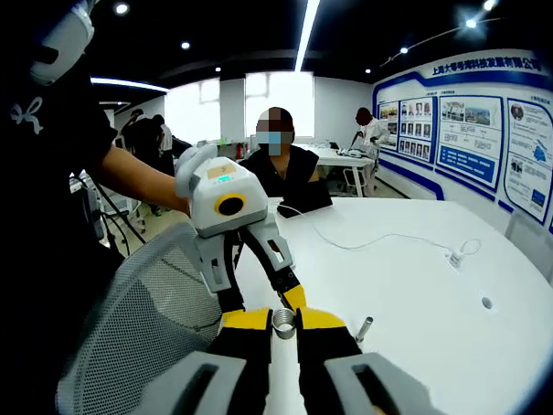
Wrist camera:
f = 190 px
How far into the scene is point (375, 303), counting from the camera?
30.0 centimeters
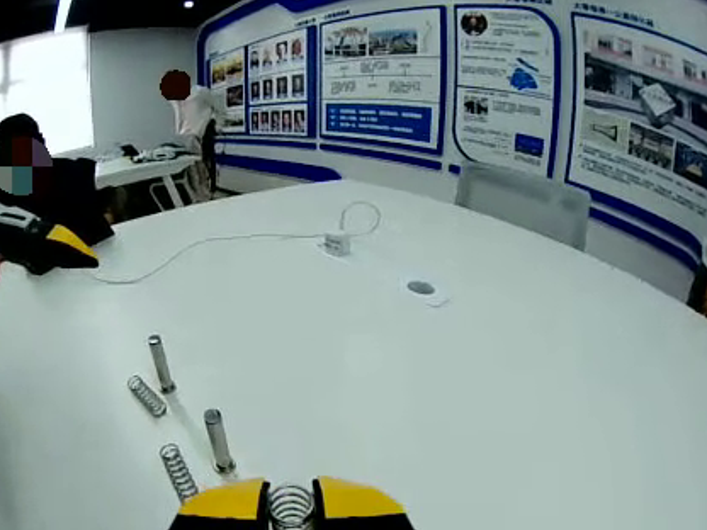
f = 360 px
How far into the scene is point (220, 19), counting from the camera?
348.7 centimeters
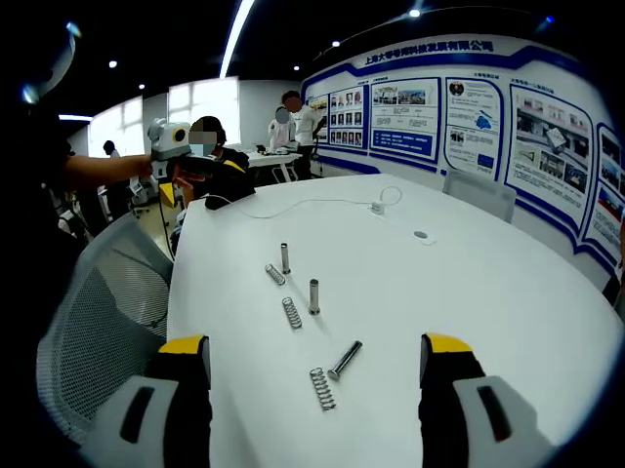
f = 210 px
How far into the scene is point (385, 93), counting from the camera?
217.2 centimeters
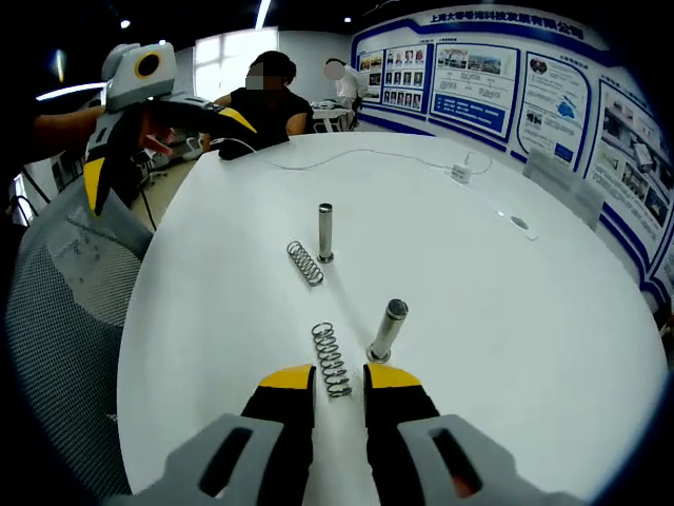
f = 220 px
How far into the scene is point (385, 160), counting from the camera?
47.8 centimeters
